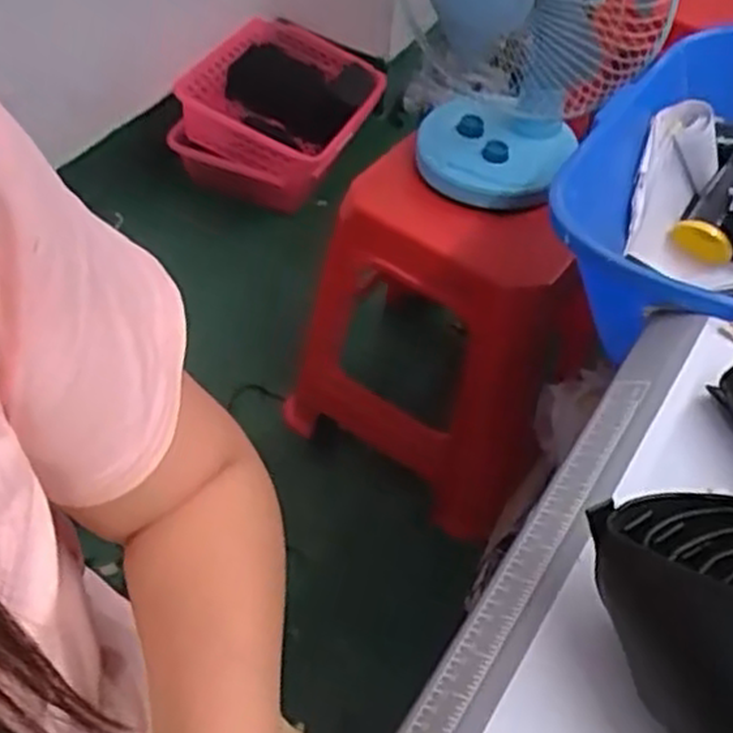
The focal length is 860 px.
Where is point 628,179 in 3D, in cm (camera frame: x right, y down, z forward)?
(24.8, -17.7, 81.6)

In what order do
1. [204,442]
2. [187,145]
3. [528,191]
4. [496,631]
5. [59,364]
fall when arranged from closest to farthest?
[59,364], [204,442], [496,631], [528,191], [187,145]

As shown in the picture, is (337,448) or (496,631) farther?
(337,448)

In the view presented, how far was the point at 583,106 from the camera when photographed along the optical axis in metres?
0.926

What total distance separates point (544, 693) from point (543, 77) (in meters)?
0.729

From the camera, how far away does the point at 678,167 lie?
0.870 m

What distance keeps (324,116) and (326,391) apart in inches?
28.00

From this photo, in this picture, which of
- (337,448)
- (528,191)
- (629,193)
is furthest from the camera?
(337,448)

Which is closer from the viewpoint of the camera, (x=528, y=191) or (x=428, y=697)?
(x=428, y=697)

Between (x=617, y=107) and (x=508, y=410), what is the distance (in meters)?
0.493

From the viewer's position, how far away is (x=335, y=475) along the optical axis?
1.386m

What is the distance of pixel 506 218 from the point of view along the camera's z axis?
1.073m

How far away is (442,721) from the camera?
1.403ft

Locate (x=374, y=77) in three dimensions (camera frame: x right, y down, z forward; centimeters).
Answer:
(1.8, -60.4, 179.2)

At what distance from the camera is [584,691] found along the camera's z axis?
1.411 ft

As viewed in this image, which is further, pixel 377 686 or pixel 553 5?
pixel 377 686

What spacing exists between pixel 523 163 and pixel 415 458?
1.533ft

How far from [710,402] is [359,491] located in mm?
876

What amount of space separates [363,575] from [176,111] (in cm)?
99.2

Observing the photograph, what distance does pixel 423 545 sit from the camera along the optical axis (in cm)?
135.8

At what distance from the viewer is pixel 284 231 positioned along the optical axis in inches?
65.04

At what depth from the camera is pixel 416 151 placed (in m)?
1.106

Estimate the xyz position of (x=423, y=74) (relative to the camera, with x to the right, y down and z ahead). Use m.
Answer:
(0.126, -0.650, 1.911)
